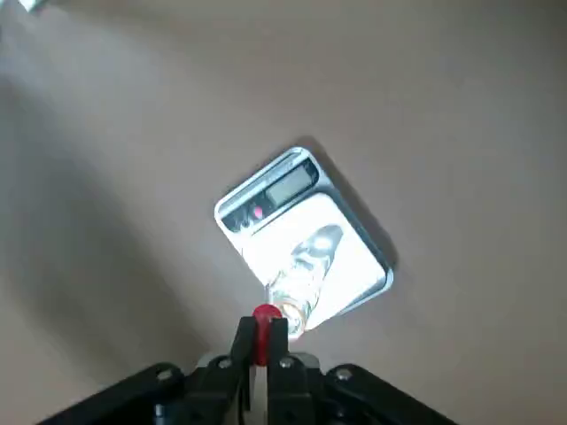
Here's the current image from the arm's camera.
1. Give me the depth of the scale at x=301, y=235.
About 15.9 in.
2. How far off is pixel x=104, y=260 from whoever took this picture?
About 19.9 in.
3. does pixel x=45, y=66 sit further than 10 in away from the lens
Yes.
